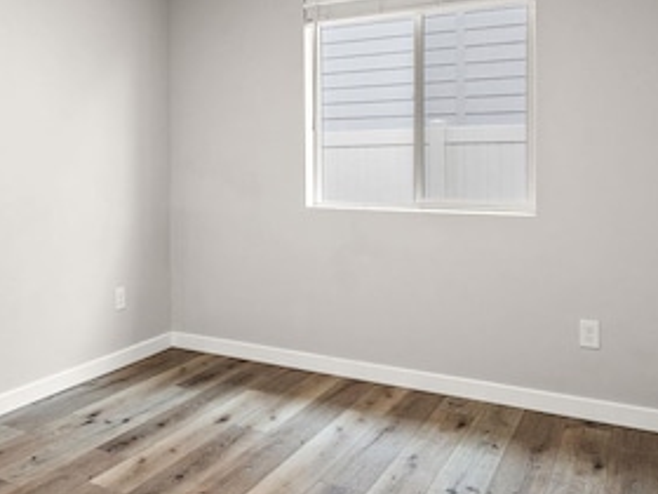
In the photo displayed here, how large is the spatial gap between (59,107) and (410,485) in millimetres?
2307

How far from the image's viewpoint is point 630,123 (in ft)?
11.0

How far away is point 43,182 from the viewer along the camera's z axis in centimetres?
337

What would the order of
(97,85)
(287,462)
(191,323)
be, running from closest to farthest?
(287,462) → (97,85) → (191,323)

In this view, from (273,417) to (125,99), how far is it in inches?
73.9

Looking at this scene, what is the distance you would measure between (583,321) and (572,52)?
3.93 ft

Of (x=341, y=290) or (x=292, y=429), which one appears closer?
(x=292, y=429)

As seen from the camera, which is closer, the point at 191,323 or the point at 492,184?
the point at 492,184

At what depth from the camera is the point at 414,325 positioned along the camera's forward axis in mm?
3868

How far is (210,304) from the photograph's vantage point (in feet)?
14.3

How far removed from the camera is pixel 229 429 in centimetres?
325

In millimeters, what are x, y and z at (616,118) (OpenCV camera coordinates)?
(1222, -575, 3381)

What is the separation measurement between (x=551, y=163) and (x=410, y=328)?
41.6 inches

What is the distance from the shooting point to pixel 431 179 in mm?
3834

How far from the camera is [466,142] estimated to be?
12.3 ft

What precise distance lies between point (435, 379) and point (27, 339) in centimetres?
201

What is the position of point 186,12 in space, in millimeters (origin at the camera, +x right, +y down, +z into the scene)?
(-854, -1407, 4174)

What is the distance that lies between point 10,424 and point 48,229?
91 cm

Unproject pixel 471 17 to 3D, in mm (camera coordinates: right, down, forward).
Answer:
(683, -1137, 3644)

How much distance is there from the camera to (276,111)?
4035mm

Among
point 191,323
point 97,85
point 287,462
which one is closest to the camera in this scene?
point 287,462

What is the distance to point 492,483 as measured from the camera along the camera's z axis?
2878 millimetres

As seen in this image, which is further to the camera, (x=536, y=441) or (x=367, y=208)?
(x=367, y=208)
